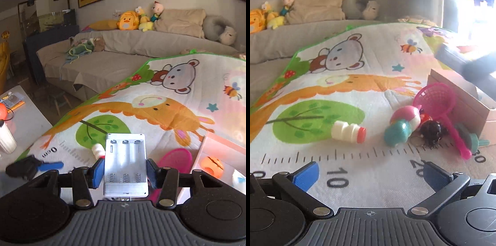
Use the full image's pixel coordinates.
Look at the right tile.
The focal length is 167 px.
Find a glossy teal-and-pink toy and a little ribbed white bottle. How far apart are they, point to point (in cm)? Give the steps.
Glossy teal-and-pink toy: at (402, 124), depth ~ 20.4 cm
Little ribbed white bottle: at (348, 131), depth ~ 20.9 cm
Difference in the image plane ~ 6.7 cm
Depth difference = 20.9 - 20.4 = 0.5 cm
Total distance = sqrt(difference in the image plane**2 + depth difference**2) = sqrt(6.7**2 + 0.5**2) = 6.7 cm
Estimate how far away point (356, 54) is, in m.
0.644
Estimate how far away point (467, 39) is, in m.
0.559
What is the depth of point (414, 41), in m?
0.583
